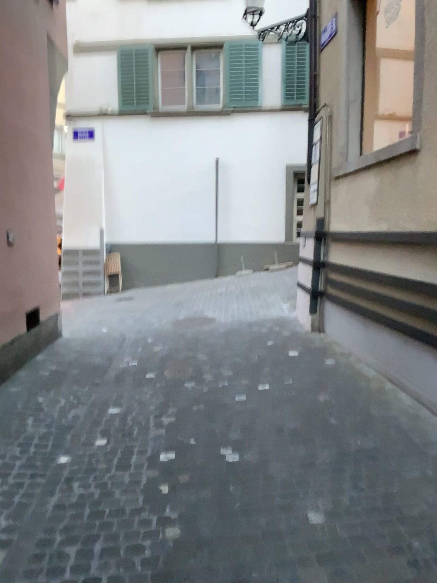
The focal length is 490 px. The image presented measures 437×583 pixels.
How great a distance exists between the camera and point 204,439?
135 inches

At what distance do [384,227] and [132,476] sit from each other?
282 centimetres

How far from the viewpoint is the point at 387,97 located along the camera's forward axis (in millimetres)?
4039

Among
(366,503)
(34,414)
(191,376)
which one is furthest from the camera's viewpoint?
(191,376)

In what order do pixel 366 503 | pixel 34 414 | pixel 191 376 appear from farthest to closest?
pixel 191 376 → pixel 34 414 → pixel 366 503

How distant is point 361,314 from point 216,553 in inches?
119

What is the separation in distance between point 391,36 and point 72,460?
13.0 ft

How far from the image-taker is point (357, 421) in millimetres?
3541

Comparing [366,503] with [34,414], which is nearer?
[366,503]

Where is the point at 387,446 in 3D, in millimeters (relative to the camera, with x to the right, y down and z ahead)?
(1092, 1039, 3139)

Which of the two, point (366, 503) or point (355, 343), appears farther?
point (355, 343)

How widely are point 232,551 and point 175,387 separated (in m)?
2.42

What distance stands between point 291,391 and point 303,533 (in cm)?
198

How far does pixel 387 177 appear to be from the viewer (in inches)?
163

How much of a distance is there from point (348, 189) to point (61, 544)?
404 cm

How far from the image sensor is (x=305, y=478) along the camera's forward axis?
111 inches

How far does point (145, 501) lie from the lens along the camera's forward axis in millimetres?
2674

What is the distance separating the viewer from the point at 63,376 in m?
4.97

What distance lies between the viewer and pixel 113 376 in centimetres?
496

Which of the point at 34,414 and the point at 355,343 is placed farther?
the point at 355,343

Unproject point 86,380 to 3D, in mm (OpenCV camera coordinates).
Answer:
(-1298, 942, 4820)

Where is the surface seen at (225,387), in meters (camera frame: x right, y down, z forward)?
(0.07, 0.95, 4.51)

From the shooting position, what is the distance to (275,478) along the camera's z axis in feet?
9.28
